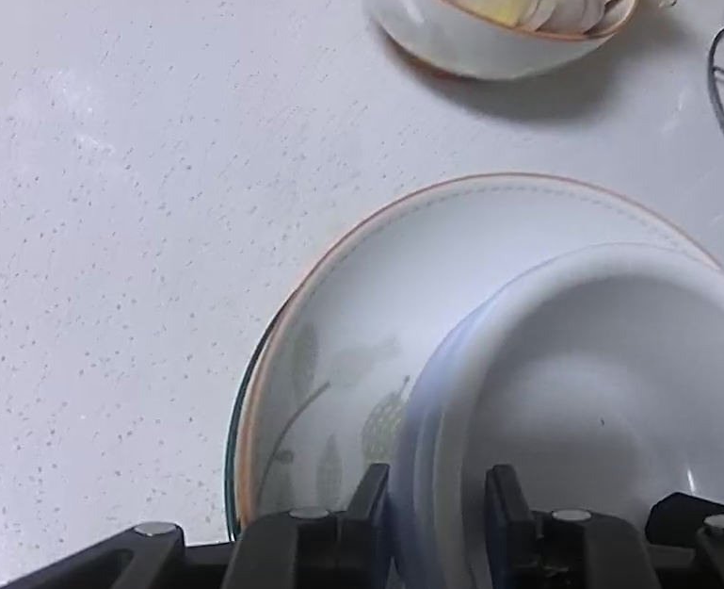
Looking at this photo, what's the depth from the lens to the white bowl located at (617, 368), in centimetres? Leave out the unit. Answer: 18.1
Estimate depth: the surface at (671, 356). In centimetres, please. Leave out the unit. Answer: 17.4
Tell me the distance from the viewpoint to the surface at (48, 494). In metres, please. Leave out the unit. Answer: 0.188
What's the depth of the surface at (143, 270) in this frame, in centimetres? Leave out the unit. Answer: 22.4
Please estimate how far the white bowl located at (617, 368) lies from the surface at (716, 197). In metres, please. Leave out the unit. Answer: 0.175
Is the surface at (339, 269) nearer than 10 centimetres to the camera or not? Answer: no
